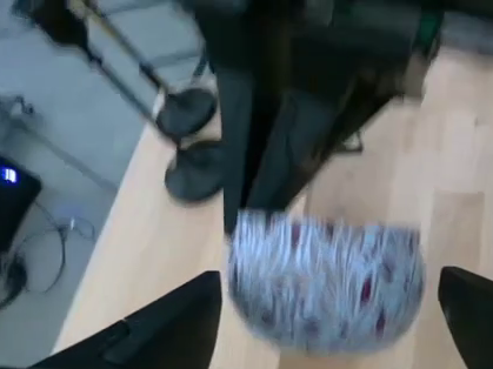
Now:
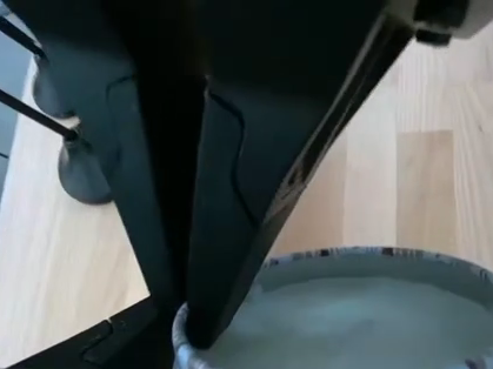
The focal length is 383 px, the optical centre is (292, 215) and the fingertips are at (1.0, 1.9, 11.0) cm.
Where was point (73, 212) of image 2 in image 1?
[168, 210]
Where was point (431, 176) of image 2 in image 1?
[460, 229]
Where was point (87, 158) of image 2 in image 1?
[190, 168]
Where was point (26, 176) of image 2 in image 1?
[139, 180]
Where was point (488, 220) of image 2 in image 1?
out of view
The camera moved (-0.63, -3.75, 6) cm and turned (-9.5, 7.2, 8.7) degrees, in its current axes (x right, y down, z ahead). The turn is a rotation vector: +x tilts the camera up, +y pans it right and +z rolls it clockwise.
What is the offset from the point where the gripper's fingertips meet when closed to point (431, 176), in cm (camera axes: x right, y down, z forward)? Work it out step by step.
Same point in image 1: (460, 229)
Lens distortion: small
Corrected for the turn = (460, 229) rotated by (9.5, -7.2, -8.7) degrees = (403, 145)
Disparity in y = 145 − 176 = -31 px
Pixels from centre = 145 − 215 = -70 px
Depth = (focal length × move down − pixels from centre × move ahead) / disparity = (383 × (-3.75) − (-70) × 6) / (-31) = (-1436.25 − (-420)) / (-31) = -1016.25 / (-31) = 32.8 cm
Right of the camera = (x − centre x) × depth / focal length = (431 − 292) × 32.8 / 383 = 11.9 cm
Down from the camera = (y − centre y) × depth / focal length = (176 − 215) × 32.8 / 383 = -3.3 cm
Offset = (right, down, depth) − fingertips = (11.9, -3.3, 32.8) − (1.0, 1.9, 11.0) = (10.9, -5.2, 21.8) cm
Between the fingers? no
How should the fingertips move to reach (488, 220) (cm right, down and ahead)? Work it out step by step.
Same point in image 1: out of view, so can't triangulate
Estimated depth ≈ 30.6 cm
Right of the camera = (x − centre x) × depth / focal length = (488 − 292) × 30.6 / 383 = 15.7 cm
Down from the camera = (y − centre y) × depth / focal length = (220 − 215) × 30.6 / 383 = 0.4 cm
Offset = (right, down, depth) − fingertips = (15.7, 0.4, 30.6) − (1.0, 1.9, 11.0) = (14.7, -1.5, 19.6) cm
Between the fingers? no
